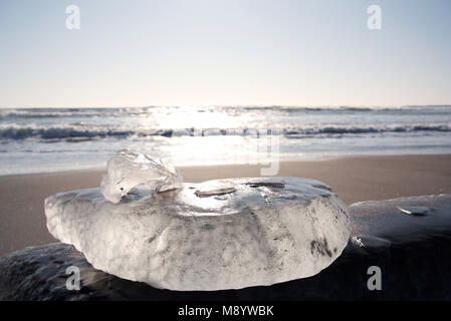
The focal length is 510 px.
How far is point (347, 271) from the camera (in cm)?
70.4
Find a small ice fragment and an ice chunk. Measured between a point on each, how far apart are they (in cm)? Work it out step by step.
Small ice fragment: at (137, 175), depth ≈ 69.6 cm
Ice chunk: at (208, 232), depth ≈ 65.1 cm
Difference across the image ≈ 12.2 cm
Depth difference = 69.6 - 65.1 = 4.5 cm
Total distance = √(difference across the image² + depth difference²) = √(12.2² + 4.5²) = 13.0 cm
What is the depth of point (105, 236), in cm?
67.9
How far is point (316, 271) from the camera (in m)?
0.688
